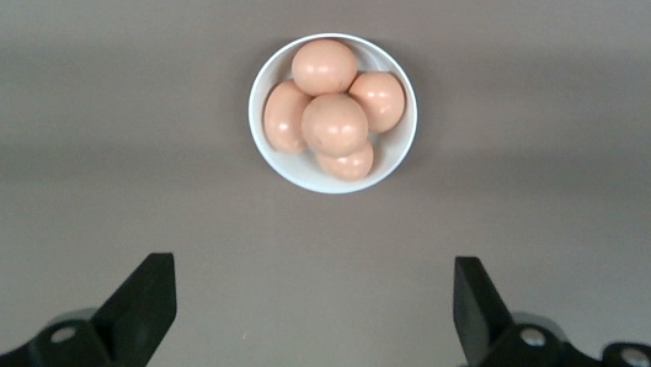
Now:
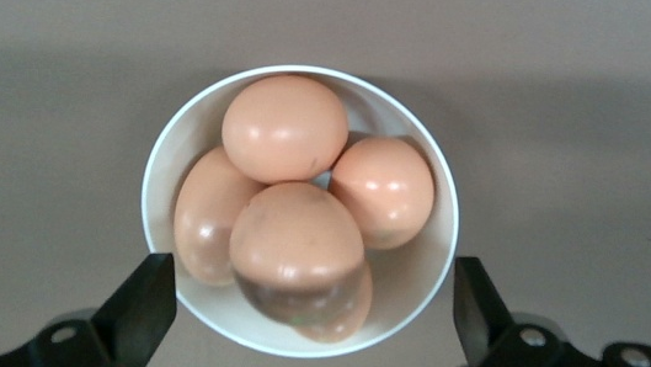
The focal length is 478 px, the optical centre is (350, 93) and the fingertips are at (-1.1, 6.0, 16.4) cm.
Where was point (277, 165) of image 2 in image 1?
[321, 85]
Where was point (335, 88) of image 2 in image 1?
[349, 45]
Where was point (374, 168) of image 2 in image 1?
[372, 85]
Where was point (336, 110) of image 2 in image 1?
[350, 57]
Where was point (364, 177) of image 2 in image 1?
[367, 90]
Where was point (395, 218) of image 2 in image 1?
[383, 112]
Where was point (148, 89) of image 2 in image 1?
[239, 52]
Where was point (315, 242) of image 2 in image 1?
[345, 114]
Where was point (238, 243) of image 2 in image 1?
[306, 122]
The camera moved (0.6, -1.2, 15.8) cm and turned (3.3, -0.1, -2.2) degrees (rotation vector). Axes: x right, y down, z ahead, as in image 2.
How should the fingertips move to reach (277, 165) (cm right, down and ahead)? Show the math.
Match in image 1: (321, 85)
Lens distortion: small
Without the rotation = (321, 85) rotated by (-3.3, 0.1, 2.2) degrees = (322, 111)
Shift in y = 111 − 165 = -54 px
Pixels from centre = 111 − 93 = 18 px
Depth = (focal length × move down − pixels from centre × move ahead) / shift = (478 × (-1.2) − 18 × 15.8) / (-54) = (-573.6 − 284.4) / (-54) = -858 / (-54) = 15.9 cm
Right of the camera = (x − centre x) × depth / focal length = (277 − 350) × 15.9 / 478 = -2.4 cm
Down from the camera = (y − centre y) × depth / focal length = (165 − 93) × 15.9 / 478 = 2.4 cm
Offset = (right, down, depth) − fingertips = (-2.4, 2.4, 15.9) − (-1.1, 6.0, 16.4) = (-1.3, -3.6, -0.5) cm
Between the fingers? no
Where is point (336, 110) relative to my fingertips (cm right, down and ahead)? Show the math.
Match in image 1: (350, 57)
Lens distortion: small
Without the rotation = (350, 57) rotated by (-3.3, 0.1, 2.2) degrees = (352, 85)
Shift in y = 85 − 110 = -25 px
Pixels from centre = 85 − 93 = -8 px
Depth = (focal length × move down − pixels from centre × move ahead) / shift = (478 × (-1.2) − (-8) × 15.8) / (-25) = (-573.6 − (-126.4)) / (-25) = -447.2 / (-25) = 17.9 cm
Right of the camera = (x − centre x) × depth / focal length = (336 − 350) × 17.9 / 478 = -0.5 cm
Down from the camera = (y − centre y) × depth / focal length = (110 − 93) × 17.9 / 478 = 0.6 cm
Offset = (right, down, depth) − fingertips = (-0.5, 0.6, 17.9) − (-1.1, 6.0, 16.4) = (0.6, -5.4, 1.5) cm
Between the fingers? no
